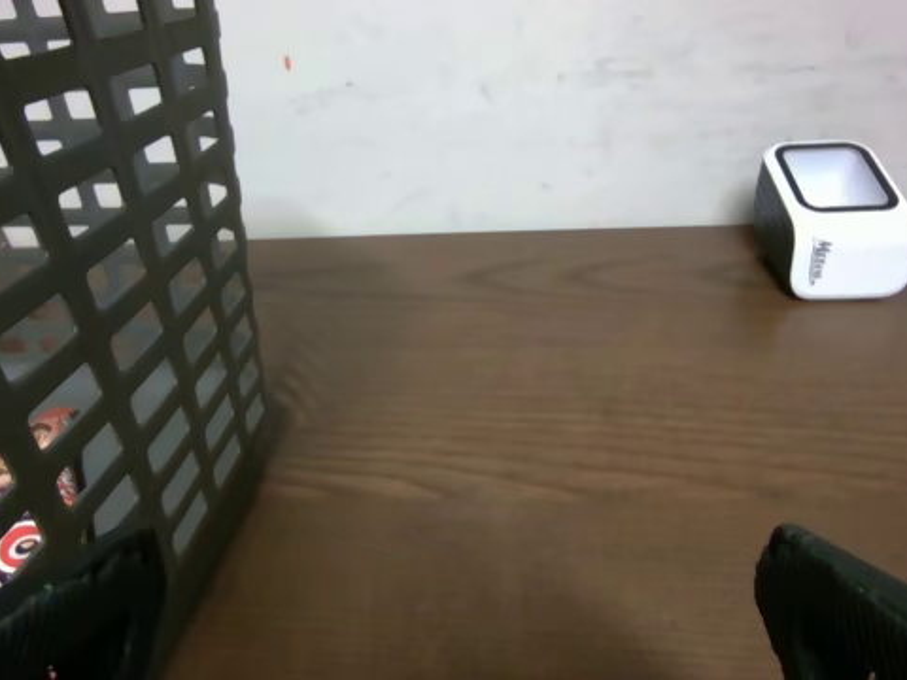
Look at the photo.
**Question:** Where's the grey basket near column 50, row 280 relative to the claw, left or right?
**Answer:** In the photo, the grey basket near column 50, row 280 is found to the left of the gripper.

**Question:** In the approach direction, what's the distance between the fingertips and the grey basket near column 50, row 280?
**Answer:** Measured along the approach axis, the fingertips are short of the grey basket near column 50, row 280 by 79 mm.

